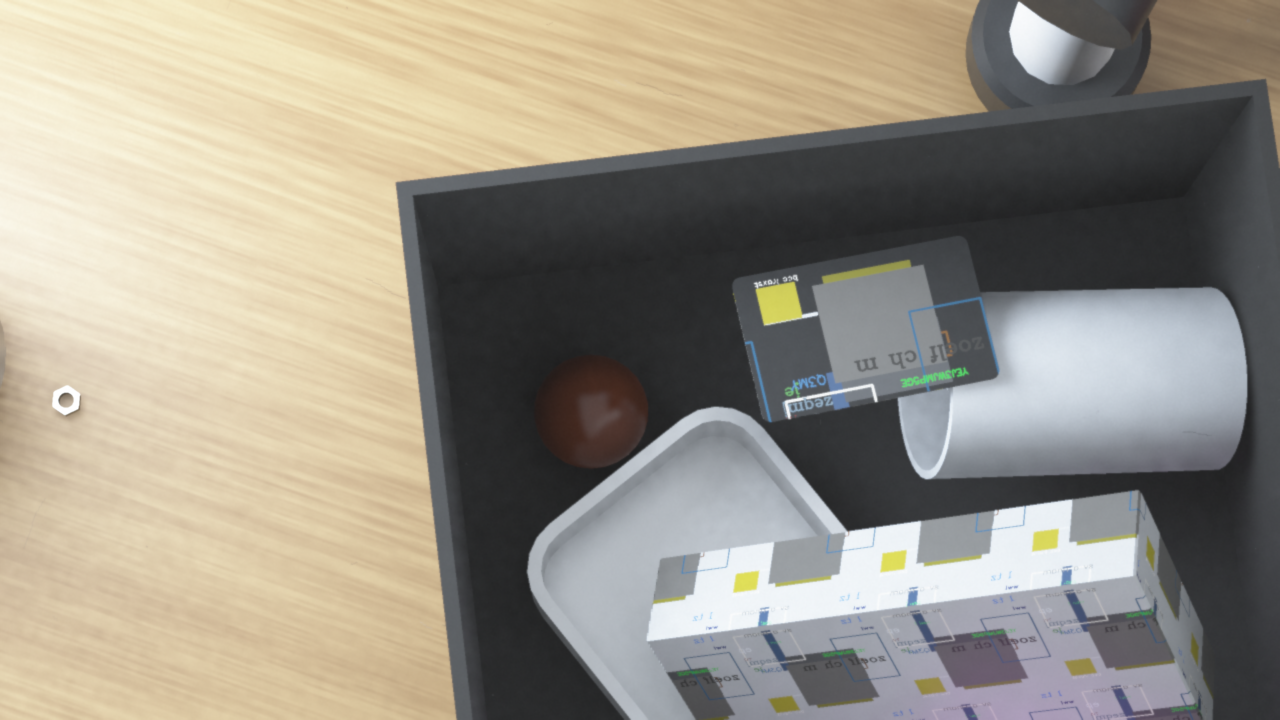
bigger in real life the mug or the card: The mug.
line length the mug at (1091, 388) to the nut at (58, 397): 0.4 m.
